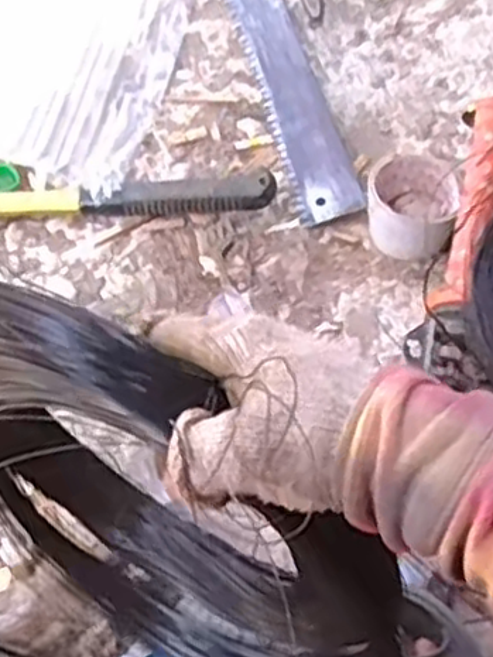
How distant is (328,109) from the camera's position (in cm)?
85.8

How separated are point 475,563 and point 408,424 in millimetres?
57

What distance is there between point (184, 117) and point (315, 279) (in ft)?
0.669

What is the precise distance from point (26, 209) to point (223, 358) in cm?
47.5

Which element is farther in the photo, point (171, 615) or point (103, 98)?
point (103, 98)

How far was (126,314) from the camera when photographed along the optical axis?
0.756m

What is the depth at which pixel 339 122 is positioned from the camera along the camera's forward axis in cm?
86.8

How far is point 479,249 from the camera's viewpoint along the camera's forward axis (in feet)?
2.321

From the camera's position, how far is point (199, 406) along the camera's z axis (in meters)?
0.380

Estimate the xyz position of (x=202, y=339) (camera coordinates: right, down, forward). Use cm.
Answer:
(-1.9, 0.5, 39.4)

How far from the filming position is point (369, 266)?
78.5cm

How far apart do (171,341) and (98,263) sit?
0.390 metres

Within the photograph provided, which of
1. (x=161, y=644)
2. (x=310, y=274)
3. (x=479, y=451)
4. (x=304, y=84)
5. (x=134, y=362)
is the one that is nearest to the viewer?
(x=479, y=451)

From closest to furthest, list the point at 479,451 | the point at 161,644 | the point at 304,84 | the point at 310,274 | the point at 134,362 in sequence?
the point at 479,451 < the point at 134,362 < the point at 161,644 < the point at 310,274 < the point at 304,84

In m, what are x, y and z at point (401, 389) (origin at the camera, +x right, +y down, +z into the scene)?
(0.060, 0.023, 0.350)

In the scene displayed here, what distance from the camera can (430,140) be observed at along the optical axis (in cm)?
86.1

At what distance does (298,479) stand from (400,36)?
0.690m

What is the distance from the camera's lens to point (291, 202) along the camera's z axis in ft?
2.665

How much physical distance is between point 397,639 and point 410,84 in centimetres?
53.8

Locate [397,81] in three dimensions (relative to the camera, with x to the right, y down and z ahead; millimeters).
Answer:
(146, -237, 898)

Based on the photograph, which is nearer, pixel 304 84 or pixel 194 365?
pixel 194 365

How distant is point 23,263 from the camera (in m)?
0.780

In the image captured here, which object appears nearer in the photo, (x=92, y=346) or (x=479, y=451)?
(x=479, y=451)
